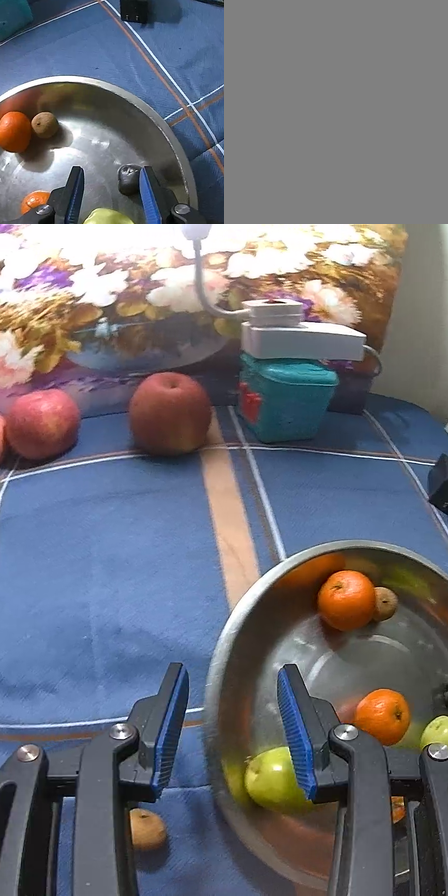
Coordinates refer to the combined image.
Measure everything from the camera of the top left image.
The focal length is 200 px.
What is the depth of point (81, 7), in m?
0.278
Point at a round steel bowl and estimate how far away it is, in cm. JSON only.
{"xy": [78, 86], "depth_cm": 18.0}
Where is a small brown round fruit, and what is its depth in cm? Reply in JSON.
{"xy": [44, 125], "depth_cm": 17.7}
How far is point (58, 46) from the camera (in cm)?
24.5
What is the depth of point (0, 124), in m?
0.170
